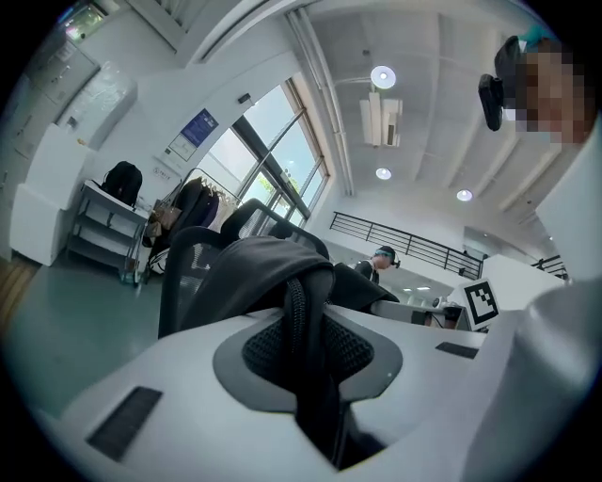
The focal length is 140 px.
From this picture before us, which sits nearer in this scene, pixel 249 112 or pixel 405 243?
pixel 249 112

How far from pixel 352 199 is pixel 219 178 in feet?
16.860

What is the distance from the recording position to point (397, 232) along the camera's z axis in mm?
4628

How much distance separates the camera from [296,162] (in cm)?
356.9

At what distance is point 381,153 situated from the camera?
4.299 metres

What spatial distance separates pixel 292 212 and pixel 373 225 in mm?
3201

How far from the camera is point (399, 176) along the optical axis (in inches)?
185.84

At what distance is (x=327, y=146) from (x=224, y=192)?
3.467 metres

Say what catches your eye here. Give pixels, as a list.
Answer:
- strap (304, 325)

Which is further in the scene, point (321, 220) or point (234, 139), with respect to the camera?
point (321, 220)

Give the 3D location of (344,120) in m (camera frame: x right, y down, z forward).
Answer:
(1.303, -3.595, 3.574)

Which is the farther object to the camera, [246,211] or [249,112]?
[249,112]

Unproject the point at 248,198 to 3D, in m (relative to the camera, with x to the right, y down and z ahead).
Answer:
(-1.084, -0.768, 2.712)

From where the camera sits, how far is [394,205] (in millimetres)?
4945

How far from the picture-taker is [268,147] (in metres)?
2.614

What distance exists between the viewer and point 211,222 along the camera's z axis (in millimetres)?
1636

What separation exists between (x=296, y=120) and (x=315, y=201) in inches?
104.29

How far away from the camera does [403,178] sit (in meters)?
4.682
